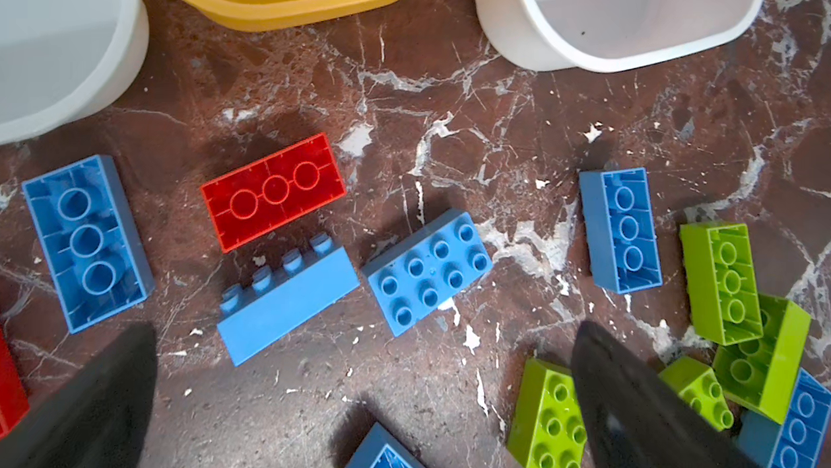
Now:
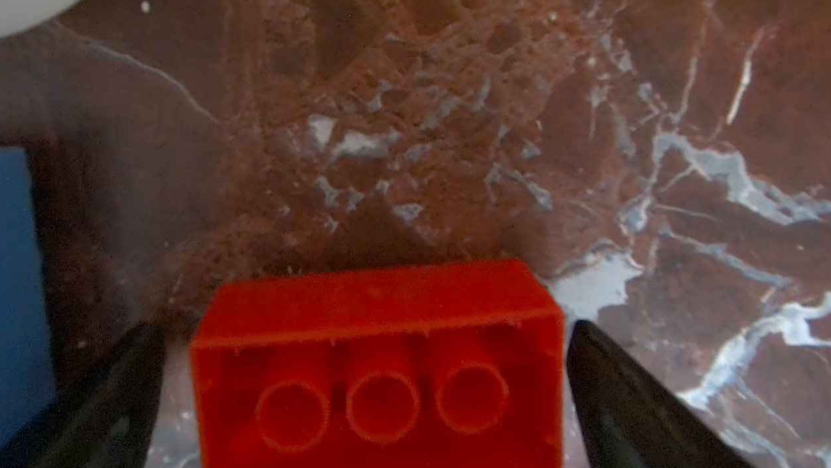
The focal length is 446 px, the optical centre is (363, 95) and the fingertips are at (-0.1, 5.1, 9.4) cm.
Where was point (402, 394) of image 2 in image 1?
[281, 182]
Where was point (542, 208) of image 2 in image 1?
[325, 116]
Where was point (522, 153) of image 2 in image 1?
[310, 97]
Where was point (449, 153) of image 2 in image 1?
[281, 106]
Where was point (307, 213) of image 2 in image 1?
[232, 148]
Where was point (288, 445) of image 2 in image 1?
[245, 216]
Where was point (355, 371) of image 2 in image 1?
[262, 179]
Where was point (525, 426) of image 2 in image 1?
[329, 180]
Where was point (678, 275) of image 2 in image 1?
[388, 124]
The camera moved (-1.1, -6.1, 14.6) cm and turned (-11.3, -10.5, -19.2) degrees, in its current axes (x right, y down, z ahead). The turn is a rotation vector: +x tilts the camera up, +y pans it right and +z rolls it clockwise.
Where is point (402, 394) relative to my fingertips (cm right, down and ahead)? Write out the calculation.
In image 1: (281, 182)
Lens distortion: small
With the camera's turn undone = (281, 182) rotated by (11.3, 10.5, 19.2) degrees = (354, 76)
Parallax in y = 76 − 394 = -318 px
Pixels from centre = 76 − 95 = -19 px
Depth = (focal length × move down − pixels from centre × move ahead) ÷ parallax = (446 × (-6.1) − (-19) × 14.6) ÷ (-318) = (-2720.6 − (-277.4)) ÷ (-318) = -2443.2 ÷ (-318) = 7.7 cm
Right of the camera ≈ 0.7 cm
Down from the camera ≈ 4.8 cm
From the fingertips = (right, down, depth) − fingertips = (0.7, 4.8, 7.7) − (-0.1, 5.1, 9.4) = (0.8, -0.3, -1.7) cm
Between the fingers? maybe
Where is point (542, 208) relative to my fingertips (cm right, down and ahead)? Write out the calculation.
In image 1: (325, 116)
Lens distortion: small
With the camera's turn undone = (325, 116) rotated by (11.3, 10.5, 19.2) degrees = (416, 29)
Parallax in y = 29 − 208 = -179 px
Pixels from centre = 29 − 95 = -66 px
Depth = (focal length × move down − pixels from centre × move ahead) ÷ parallax = (446 × (-6.1) − (-66) × 14.6) ÷ (-179) = (-2720.6 − (-963.6)) ÷ (-179) = -1757 ÷ (-179) = 9.8 cm
Right of the camera ≈ 3.9 cm
Down from the camera ≈ 2.3 cm
From the fingertips = (right, down, depth) − fingertips = (3.9, 2.3, 9.8) − (-0.1, 5.1, 9.4) = (4.0, -2.8, 0.4) cm
Between the fingers? no
